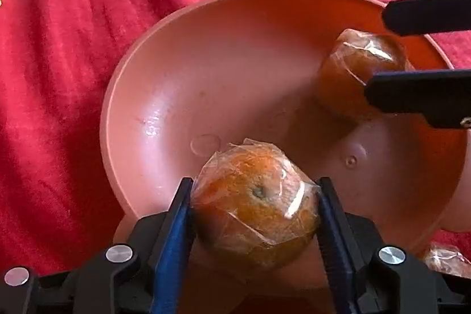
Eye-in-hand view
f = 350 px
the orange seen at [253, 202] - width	3.8 cm.
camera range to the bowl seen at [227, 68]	16.0 cm.
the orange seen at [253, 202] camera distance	9.3 cm.
